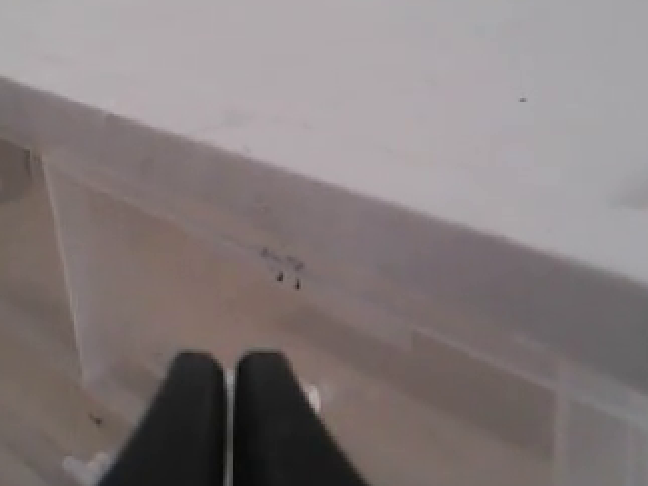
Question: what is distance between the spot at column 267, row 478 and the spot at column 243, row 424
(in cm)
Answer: Approx. 1.1 centimeters.

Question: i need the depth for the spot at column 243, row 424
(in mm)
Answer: Approx. 99 millimeters.

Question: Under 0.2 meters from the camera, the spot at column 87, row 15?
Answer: No.

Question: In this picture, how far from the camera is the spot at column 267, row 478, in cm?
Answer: Approx. 8.8 centimeters.

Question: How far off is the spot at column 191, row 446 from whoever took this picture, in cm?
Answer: Approx. 9.3 centimeters.

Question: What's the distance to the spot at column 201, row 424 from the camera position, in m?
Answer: Approx. 0.097 meters.

